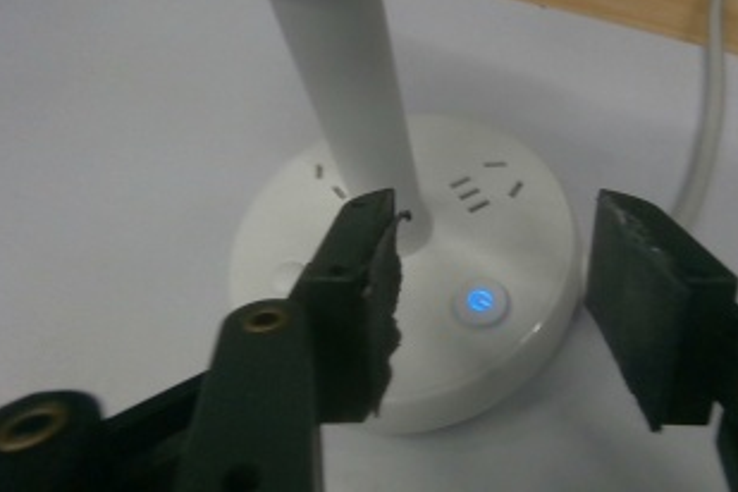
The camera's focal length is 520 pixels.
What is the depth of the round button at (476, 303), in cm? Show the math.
Actual span ≈ 1.6 cm
Endpoints: (452, 303), (507, 303)
Span in pixels = 507 - 452 = 55 px
Distance = focal length * actual span / span in pixels = 520 * 1.6 / 55 = 15.1 cm
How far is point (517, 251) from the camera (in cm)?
16.0
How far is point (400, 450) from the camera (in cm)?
15.7
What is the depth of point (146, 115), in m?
0.28
